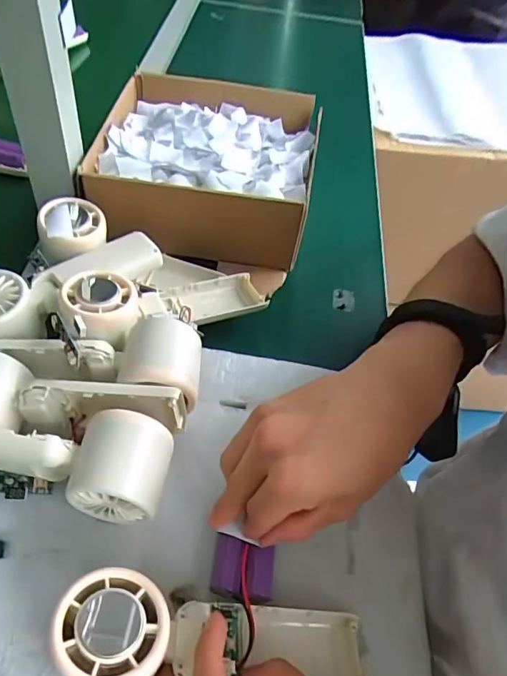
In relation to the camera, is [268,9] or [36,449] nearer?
[36,449]

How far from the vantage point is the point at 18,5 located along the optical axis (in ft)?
1.083

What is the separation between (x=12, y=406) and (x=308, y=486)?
0.200 metres

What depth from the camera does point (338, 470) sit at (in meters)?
0.222

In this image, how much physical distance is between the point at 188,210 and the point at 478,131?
93.9 centimetres

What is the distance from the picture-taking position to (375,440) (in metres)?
0.230

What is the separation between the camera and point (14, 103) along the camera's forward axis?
15.00 inches

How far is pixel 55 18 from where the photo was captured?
0.365m

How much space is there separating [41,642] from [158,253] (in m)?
0.297

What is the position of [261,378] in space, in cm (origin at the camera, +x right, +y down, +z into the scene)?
(0.5, 3.4, 37.8)

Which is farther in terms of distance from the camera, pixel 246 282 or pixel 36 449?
pixel 246 282

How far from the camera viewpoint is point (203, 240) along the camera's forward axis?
1.498ft

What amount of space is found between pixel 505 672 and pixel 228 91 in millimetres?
565

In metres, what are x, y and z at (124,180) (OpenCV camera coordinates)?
(-0.112, -0.131, 0.418)

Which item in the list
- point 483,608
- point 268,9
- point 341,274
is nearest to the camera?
point 483,608

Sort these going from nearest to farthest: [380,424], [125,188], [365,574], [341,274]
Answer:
1. [380,424]
2. [365,574]
3. [125,188]
4. [341,274]

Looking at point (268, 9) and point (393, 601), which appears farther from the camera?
point (268, 9)

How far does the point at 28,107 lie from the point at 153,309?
0.601 ft

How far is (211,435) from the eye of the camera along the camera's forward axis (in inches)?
13.15

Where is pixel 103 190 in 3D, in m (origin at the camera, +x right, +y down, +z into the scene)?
(-0.132, -0.125, 0.422)

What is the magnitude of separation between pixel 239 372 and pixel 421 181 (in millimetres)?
680

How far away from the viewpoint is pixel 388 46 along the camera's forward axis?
1.082m

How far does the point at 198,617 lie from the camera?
228 mm
